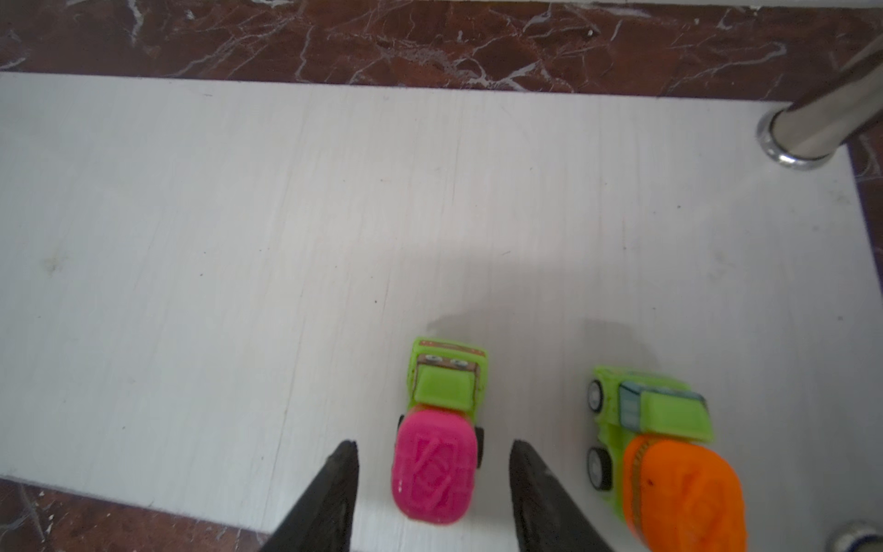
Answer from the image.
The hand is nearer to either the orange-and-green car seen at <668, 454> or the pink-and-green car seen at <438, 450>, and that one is the pink-and-green car.
